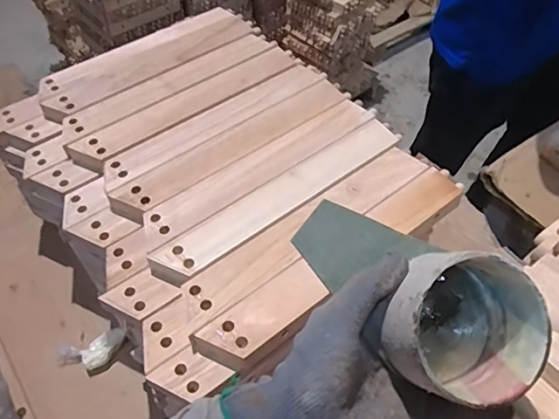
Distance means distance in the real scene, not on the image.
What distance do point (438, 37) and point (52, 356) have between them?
0.882m

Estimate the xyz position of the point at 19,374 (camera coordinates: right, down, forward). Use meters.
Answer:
(-0.310, 0.198, 0.587)

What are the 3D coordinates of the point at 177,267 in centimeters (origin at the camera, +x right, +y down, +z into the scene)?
(-9.1, 5.2, 43.8)

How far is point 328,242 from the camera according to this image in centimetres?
29.8

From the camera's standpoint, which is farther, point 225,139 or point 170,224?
point 225,139

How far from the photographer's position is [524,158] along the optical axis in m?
0.763

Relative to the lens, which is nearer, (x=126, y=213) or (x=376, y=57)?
(x=126, y=213)

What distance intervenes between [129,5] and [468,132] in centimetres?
99.2

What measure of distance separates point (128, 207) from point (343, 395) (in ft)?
0.996

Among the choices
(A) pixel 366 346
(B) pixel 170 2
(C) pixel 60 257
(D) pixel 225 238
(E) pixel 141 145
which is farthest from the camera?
(B) pixel 170 2

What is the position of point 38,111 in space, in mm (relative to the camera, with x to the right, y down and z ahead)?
(-286, -117, 585)

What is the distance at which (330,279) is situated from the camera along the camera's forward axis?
29.3 centimetres

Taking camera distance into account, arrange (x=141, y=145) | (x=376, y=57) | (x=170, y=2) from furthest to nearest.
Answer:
(x=376, y=57) → (x=170, y=2) → (x=141, y=145)

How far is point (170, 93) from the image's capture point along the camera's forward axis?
581 mm

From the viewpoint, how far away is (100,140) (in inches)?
21.22

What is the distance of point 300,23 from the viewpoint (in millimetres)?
1755

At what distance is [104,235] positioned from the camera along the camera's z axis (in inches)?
18.86

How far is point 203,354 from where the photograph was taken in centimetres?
40.9

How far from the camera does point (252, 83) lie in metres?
0.597

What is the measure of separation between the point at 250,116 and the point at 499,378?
377 millimetres

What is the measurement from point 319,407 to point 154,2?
143.9cm

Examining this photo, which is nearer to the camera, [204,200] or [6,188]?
[204,200]

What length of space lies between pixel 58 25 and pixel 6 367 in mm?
1441
